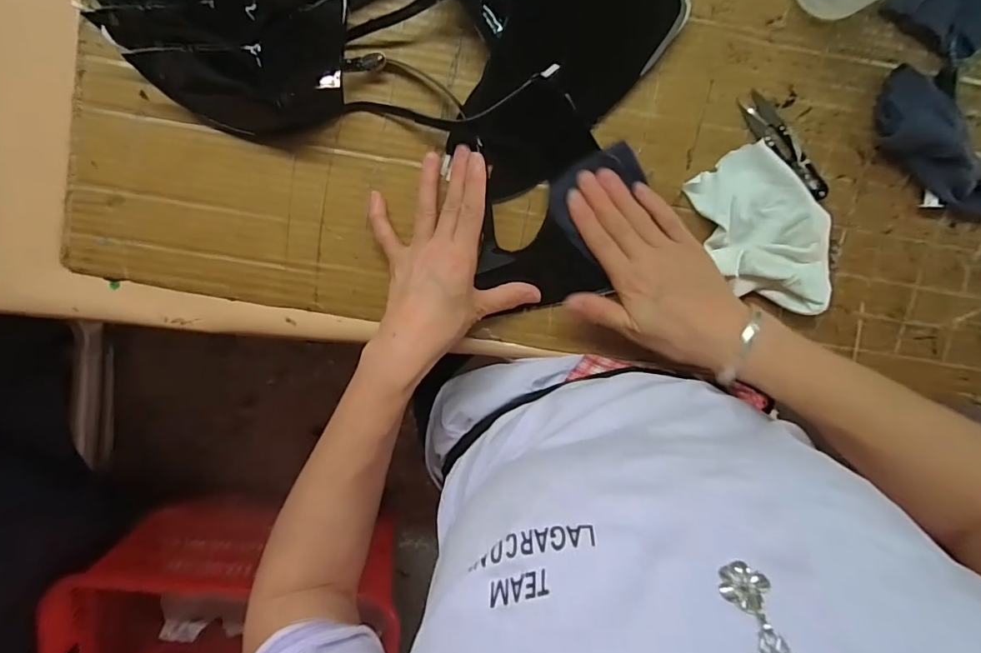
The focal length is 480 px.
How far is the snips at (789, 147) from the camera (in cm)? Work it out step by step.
Endpoints: (749, 97), (821, 202)
Actual span ≈ 10.3 cm
Span in pixels = √((821 − 749)² + (202 − 97)²) = 127 px
Distance = focal length × actual span ÷ span in pixels = 480 × 10.3 ÷ 127 = 38.9 cm
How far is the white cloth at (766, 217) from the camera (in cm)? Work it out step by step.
Endpoints: (722, 157), (824, 312)
Actual span ≈ 15.1 cm
Span in pixels = √((824 − 722)² + (312 − 157)²) = 186 px
Distance = focal length × actual span ÷ span in pixels = 480 × 15.1 ÷ 186 = 39.0 cm
